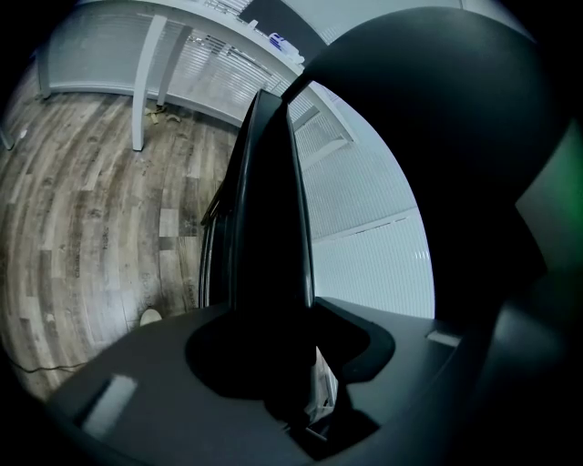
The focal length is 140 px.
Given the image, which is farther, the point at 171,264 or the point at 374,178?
the point at 374,178

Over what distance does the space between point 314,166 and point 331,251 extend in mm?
742

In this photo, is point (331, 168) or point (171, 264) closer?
point (171, 264)

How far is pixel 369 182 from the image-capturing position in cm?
81.5

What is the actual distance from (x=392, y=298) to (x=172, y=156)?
1.623 meters

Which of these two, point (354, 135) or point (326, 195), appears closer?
point (354, 135)

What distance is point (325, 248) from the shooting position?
105.2 centimetres

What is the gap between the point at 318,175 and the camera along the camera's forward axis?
3.603 ft

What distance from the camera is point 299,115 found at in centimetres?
108.4

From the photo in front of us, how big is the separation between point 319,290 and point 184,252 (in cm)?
100.8

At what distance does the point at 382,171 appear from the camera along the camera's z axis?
0.752 metres

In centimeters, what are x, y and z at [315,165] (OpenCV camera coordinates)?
(22.8, -57.6, 111.9)

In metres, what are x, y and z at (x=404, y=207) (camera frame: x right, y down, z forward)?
(0.688, -0.142, 0.669)

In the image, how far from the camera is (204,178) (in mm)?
749

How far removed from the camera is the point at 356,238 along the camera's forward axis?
2.892 feet

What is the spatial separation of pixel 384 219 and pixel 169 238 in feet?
3.936

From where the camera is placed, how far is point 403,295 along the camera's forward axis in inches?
25.77
